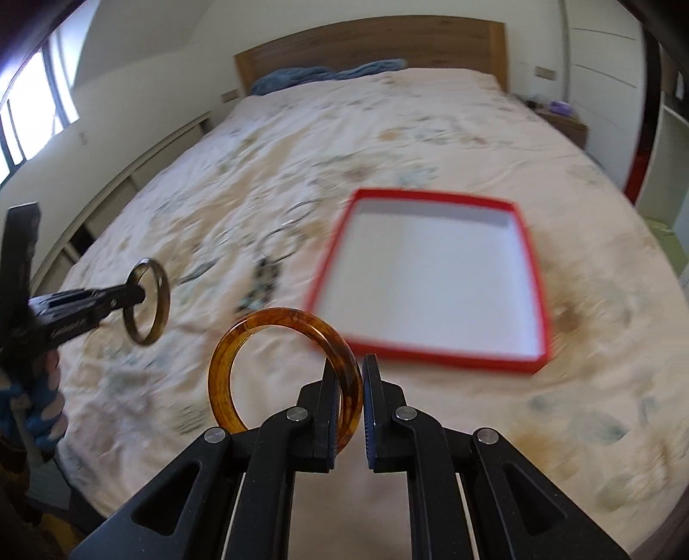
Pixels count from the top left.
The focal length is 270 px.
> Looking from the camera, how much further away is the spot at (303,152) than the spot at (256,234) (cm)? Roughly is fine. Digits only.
16
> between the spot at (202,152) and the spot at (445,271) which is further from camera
spot at (202,152)
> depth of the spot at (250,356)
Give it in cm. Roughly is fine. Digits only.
25
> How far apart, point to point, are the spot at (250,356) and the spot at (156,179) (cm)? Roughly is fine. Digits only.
112
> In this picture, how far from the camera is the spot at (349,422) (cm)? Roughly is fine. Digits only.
11
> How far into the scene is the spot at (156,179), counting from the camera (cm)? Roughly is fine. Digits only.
85
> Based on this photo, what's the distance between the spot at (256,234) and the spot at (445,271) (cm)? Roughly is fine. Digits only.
28
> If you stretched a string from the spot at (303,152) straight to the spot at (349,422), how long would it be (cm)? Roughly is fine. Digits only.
59
